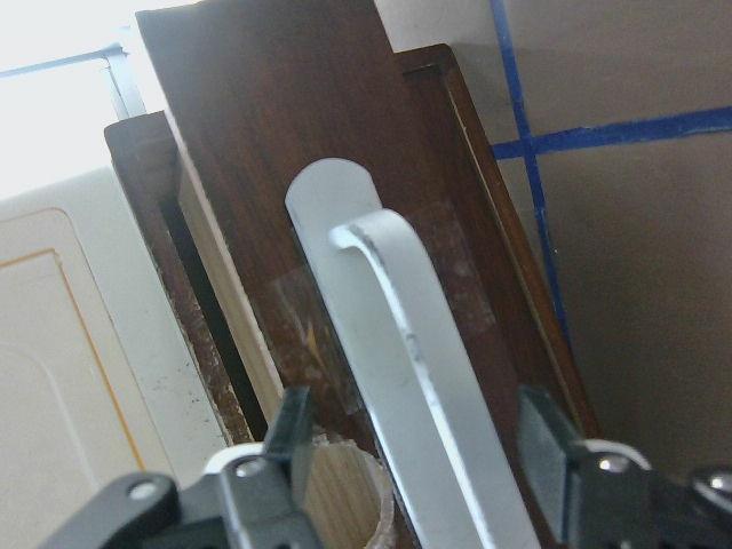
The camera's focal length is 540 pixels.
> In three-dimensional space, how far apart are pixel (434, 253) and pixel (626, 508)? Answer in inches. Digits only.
4.2
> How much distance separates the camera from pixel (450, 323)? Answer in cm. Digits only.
14.3
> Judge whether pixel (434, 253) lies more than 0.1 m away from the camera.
yes
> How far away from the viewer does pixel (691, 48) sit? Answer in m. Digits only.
0.199
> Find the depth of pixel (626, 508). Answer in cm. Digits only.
8.4
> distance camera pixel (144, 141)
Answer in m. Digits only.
0.266
